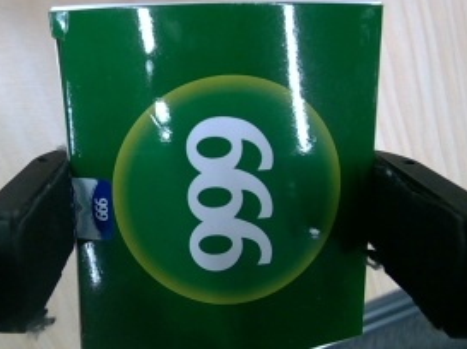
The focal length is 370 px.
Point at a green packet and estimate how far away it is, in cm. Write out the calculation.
Position in the image: (219, 93)
Endpoints: (74, 177), (366, 174)
Size in pixels = sqrt((366 - 74)^2 + (177 - 174)^2) = 292 px
True size ≈ 6.7 cm
Distance from the camera = focal length * true size / size in pixels = 370 * 6.7 / 292 = 8.5 cm
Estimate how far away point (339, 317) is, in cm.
9.1
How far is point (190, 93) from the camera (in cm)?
7.8
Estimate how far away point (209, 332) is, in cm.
8.9
